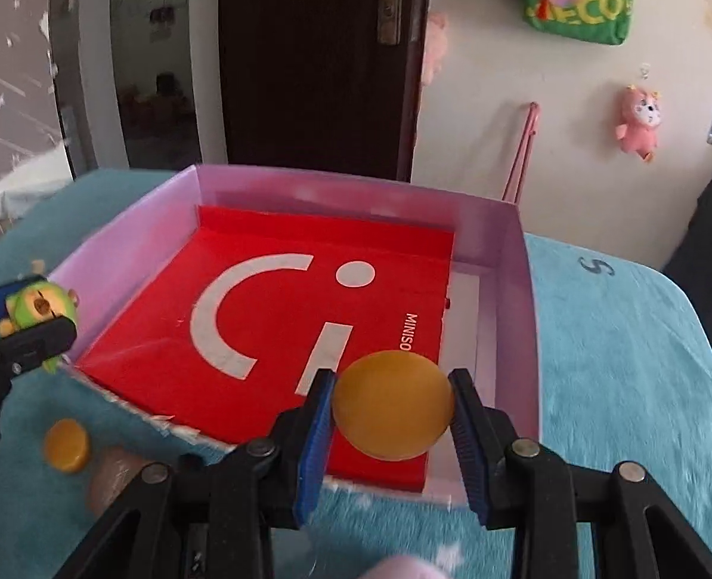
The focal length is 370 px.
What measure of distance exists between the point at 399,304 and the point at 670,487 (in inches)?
9.54

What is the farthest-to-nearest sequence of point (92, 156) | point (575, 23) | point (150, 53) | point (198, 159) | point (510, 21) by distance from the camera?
point (150, 53) > point (198, 159) > point (92, 156) > point (510, 21) > point (575, 23)

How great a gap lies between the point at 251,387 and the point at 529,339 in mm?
167

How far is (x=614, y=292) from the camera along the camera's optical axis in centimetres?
28.9

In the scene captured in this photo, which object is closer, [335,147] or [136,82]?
[335,147]

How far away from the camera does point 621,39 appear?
637mm

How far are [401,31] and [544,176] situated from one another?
701 millimetres

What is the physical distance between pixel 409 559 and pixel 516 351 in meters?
0.13

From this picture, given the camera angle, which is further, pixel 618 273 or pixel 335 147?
pixel 335 147

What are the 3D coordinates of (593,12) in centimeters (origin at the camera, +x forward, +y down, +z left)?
(60.2, -74.0, -60.4)

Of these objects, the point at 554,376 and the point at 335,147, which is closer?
the point at 554,376

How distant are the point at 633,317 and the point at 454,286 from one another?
6.91 inches

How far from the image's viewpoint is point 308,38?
2.805ft

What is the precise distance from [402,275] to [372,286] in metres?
0.03

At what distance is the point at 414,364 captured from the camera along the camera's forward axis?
111mm

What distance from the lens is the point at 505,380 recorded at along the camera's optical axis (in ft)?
0.65

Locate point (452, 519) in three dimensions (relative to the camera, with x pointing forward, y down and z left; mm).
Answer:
(157, 119, -47)

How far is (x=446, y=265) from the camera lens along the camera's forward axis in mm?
303

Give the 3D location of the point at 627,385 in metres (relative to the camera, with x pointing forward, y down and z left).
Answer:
(0.209, 0.073, -0.199)

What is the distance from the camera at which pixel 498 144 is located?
1.09 m

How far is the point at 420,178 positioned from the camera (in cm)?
127.4

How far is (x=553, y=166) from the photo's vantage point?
3.462 feet

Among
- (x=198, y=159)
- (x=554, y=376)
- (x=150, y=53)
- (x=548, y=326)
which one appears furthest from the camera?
(x=150, y=53)
